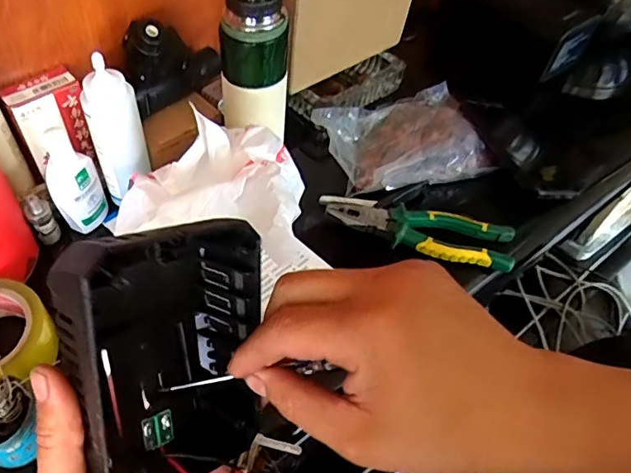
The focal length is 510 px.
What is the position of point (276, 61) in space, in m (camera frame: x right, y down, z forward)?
(-0.038, -0.163, 0.492)

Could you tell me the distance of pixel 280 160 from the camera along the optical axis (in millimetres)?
527

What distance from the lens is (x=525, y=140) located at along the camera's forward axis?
87.8 centimetres

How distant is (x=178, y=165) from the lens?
445mm

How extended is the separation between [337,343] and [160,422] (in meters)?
0.116

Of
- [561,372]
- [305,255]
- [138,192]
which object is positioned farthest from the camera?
[305,255]

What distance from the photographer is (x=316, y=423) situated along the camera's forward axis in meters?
0.219

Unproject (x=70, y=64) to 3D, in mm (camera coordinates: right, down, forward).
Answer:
(-257, -181, 523)

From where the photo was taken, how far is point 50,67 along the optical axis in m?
0.508

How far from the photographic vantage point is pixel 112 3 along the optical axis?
0.522 meters

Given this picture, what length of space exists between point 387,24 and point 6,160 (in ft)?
1.535

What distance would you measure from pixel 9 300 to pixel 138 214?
144 mm

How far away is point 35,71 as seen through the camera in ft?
1.636

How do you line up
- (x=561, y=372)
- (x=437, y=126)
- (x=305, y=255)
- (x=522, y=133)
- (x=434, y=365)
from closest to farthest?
(x=434, y=365) → (x=561, y=372) → (x=305, y=255) → (x=437, y=126) → (x=522, y=133)

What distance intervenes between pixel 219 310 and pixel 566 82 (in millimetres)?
749

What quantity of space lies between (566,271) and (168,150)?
741 mm

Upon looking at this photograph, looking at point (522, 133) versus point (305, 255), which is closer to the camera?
point (305, 255)

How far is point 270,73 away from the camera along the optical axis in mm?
493

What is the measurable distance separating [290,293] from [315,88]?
0.493 metres

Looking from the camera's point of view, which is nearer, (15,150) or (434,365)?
(434,365)

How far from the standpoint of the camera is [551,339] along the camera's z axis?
899mm

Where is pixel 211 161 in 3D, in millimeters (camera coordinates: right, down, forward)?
(-92, -65, 447)

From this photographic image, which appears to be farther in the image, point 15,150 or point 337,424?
point 15,150
